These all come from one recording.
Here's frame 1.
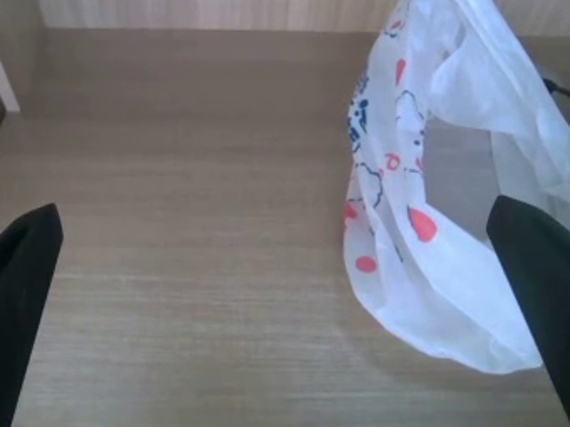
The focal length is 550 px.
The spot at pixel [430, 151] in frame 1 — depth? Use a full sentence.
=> The camera depth at the spot at pixel [430, 151] in frame 1 is 52.6 centimeters.
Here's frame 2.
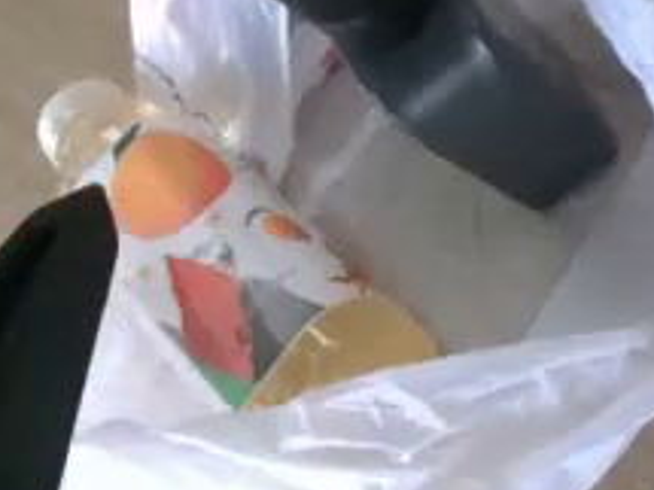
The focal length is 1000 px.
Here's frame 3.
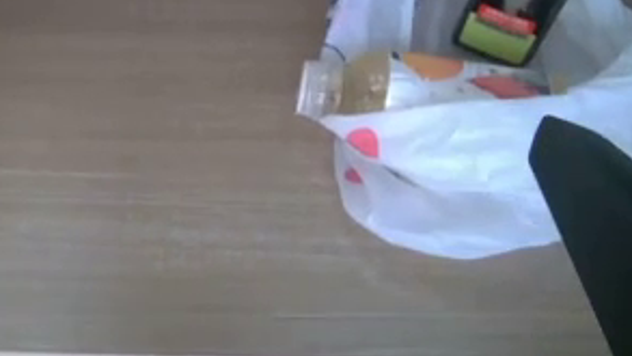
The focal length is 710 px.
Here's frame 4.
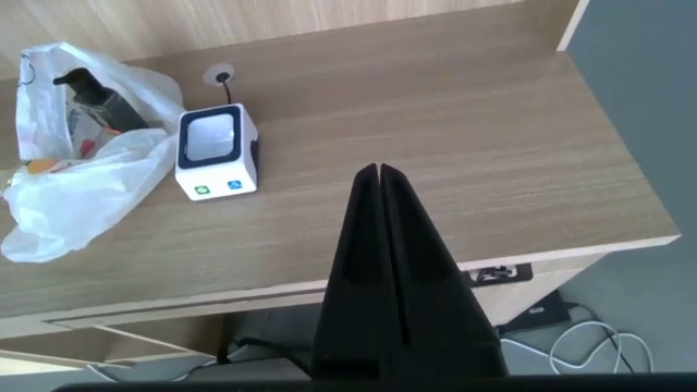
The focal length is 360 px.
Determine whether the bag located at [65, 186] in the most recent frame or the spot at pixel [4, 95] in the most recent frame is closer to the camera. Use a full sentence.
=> Checking the bag located at [65, 186] in the most recent frame against the spot at pixel [4, 95] in the most recent frame, the one with less depth is the bag located at [65, 186] in the most recent frame.
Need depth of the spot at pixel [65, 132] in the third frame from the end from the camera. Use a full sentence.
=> The range from the camera to the spot at pixel [65, 132] in the third frame from the end is 33.4 centimeters.
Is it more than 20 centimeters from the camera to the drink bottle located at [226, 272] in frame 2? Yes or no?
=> Yes.
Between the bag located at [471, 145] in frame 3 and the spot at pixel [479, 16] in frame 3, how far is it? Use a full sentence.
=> Taking depth into account, the spot at pixel [479, 16] in frame 3 and the bag located at [471, 145] in frame 3 are 14.4 centimeters apart.
